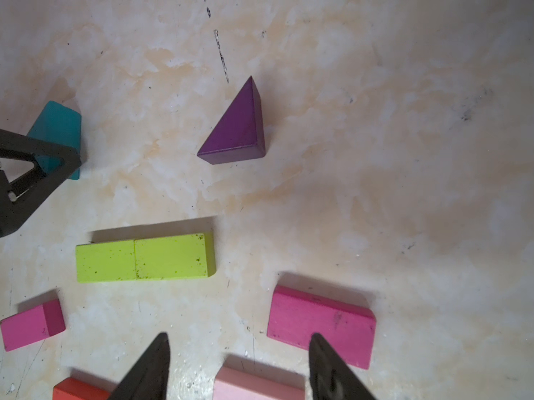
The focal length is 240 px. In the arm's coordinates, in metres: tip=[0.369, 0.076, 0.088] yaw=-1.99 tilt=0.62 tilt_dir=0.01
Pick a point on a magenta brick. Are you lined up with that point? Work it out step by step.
Magenta brick: pixel (322, 324)
Going straight down, the gripper lands at: (268, 300)
Gap right in the image ≈ 0.035 m
Gap up in the image ≈ -0.007 m
Image right, in the arm's axes = (cos(yaw), sin(yaw)) = (cos(-1.99), sin(-1.99)) = (-0.407, -0.913)
Image up, in the arm's axes = (-sin(yaw), cos(yaw)) = (0.913, -0.407)
Move = gap right × image right + gap up × image up = 0.035 × (-0.407, -0.913) + (-0.007) × (0.913, -0.407) = (-0.021, -0.029) m
Target = tip + move = (0.369, 0.076) + (-0.021, -0.029) = (0.348, 0.047) m
Length of the move = √((-0.021)² + (-0.029)²) = 0.036 m
Lined up (within 0.02 m)? 0.036 ≥ 0.02, so no
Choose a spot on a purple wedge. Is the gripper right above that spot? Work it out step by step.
Purple wedge: pixel (239, 126)
Going straight down, the gripper lands at: (268, 300)
Gap right in the image ≈ -0.012 m
Gap up in the image ≈ 0.105 m
Image right, in the arm's axes = (cos(yaw), sin(yaw)) = (cos(-1.99), sin(-1.99)) = (-0.407, -0.913)
Image up, in the arm's axes = (-sin(yaw), cos(yaw)) = (0.913, -0.407)
Move = gap right × image right + gap up × image up = -0.012 × (-0.407, -0.913) + 0.105 × (0.913, -0.407) = (0.101, -0.032) m
Target = tip + move = (0.369, 0.076) + (0.101, -0.032) = (0.470, 0.044) m
Length of the move = √(0.101² + (-0.032)²) = 0.106 m
Lined up (within 0.02 m)? 0.106 ≥ 0.02, so no
